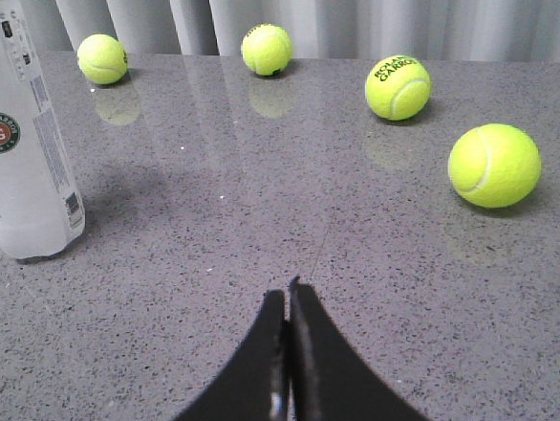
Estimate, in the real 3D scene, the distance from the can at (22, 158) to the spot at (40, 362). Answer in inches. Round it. 5 in or so.
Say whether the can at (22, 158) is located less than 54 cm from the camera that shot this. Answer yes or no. yes
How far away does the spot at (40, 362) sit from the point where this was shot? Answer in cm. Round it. It's about 31 cm away.
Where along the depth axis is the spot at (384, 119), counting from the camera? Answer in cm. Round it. The camera is 51 cm from the spot at (384, 119).
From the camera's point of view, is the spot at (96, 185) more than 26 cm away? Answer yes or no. yes
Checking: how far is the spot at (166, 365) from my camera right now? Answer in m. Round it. I'd estimate 0.29 m.
